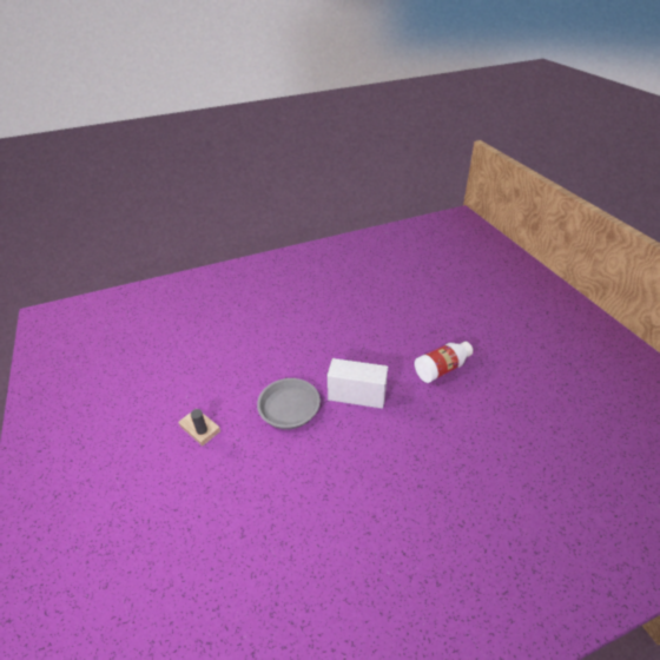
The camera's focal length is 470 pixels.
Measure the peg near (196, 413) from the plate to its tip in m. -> 0.050
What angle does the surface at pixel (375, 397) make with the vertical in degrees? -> 0
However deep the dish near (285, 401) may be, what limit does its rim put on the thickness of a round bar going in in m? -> 0.112
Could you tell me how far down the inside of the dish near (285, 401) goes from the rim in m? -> 0.015
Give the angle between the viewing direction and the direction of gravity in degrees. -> 48
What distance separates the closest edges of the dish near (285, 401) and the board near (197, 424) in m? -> 0.077
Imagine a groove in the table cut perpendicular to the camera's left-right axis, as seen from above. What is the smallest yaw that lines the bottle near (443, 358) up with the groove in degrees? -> 61
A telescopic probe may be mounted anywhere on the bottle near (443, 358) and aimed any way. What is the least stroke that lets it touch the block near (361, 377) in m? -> 0.081
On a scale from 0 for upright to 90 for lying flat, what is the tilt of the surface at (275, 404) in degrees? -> 90
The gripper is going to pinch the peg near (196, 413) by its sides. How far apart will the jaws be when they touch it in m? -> 0.022
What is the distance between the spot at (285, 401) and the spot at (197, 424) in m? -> 0.178
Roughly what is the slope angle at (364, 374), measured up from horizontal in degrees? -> 0
